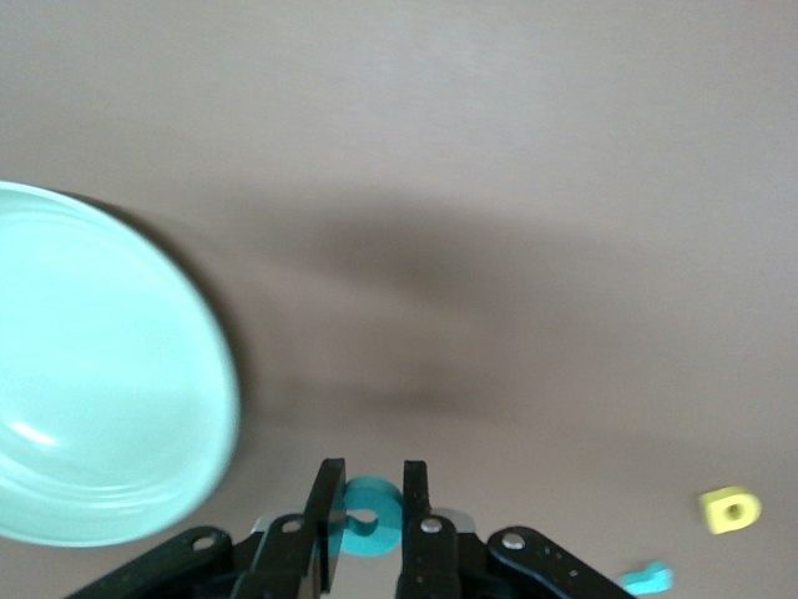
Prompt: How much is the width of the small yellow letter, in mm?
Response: The small yellow letter measures 34 mm across.

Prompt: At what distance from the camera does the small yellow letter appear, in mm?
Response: Relative to the camera, the small yellow letter sits at a depth of 277 mm.

